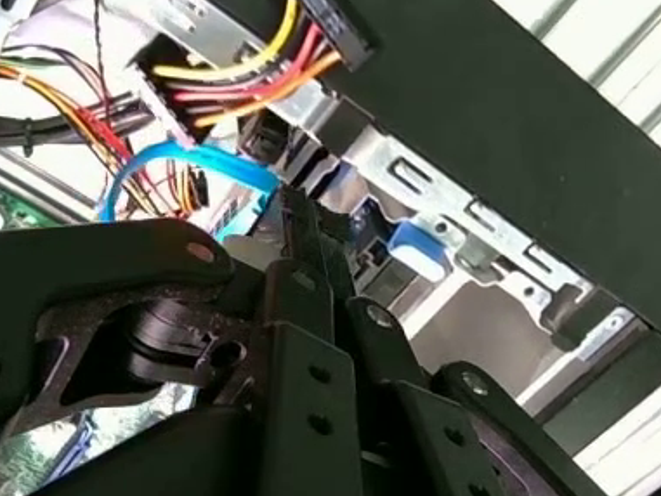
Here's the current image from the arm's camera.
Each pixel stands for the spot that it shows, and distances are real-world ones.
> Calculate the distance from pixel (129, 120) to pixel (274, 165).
Best guess: 2.6 inches.
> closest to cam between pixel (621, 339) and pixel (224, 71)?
The closer one is pixel (224, 71).
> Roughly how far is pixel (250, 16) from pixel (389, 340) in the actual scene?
Around 3.1 inches.
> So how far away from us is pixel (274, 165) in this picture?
Looks like 11.9 inches.
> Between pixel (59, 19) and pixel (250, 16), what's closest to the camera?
I'd say pixel (250, 16).
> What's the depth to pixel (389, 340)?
That's 4.9 inches.
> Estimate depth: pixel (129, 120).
That's 10.6 inches.
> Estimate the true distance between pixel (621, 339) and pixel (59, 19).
My estimate is 10.0 inches.
